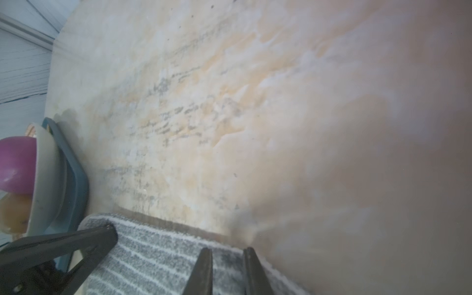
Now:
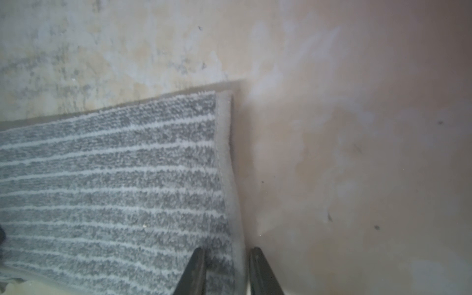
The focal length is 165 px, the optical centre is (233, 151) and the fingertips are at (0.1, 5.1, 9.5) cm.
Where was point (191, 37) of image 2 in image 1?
[228, 180]
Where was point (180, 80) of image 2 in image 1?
[217, 213]
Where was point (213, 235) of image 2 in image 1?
out of view
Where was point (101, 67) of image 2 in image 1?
[163, 186]
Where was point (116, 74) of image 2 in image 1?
[171, 194]
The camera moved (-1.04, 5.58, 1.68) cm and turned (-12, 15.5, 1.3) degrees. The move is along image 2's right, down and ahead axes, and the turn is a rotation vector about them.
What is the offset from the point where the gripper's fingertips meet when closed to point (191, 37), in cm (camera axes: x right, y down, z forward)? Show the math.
Match in image 1: (228, 180)
Lens distortion: small, but non-square pixels can throw off triangulation
Depth ≈ 9.4 cm
Right of the camera ≈ -2.4 cm
Down from the camera ≈ -6.0 cm
From the fingertips = (right, down, depth) - fingertips = (-2.4, -6.0, 9.4) - (0.1, 5.1, 9.5) = (-2.5, -11.1, -0.1) cm
Between the fingers? no
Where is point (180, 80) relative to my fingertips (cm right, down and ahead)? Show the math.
Match in image 1: (217, 213)
Lens distortion: small, but non-square pixels can throw off triangulation
Depth ≈ 9.8 cm
Right of the camera ≈ -3.1 cm
Down from the camera ≈ -3.9 cm
From the fingertips = (right, down, depth) - fingertips = (-3.1, -3.9, 9.8) - (0.1, 5.1, 9.5) = (-3.2, -9.0, 0.3) cm
Between the fingers? no
